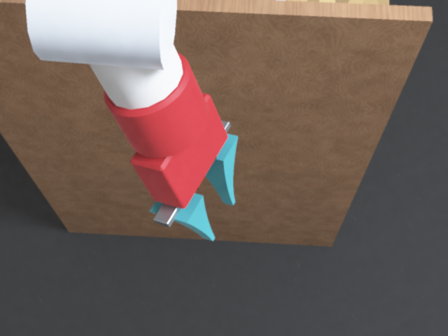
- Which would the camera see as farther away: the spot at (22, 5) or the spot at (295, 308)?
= spot at (295, 308)
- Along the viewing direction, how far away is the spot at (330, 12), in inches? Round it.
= 32
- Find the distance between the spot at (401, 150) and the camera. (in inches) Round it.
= 69
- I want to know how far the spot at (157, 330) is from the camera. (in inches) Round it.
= 62
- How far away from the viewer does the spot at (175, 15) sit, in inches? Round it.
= 20
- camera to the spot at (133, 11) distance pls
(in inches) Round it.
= 17
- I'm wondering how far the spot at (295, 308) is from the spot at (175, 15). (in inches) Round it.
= 47
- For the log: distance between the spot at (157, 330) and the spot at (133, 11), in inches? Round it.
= 49
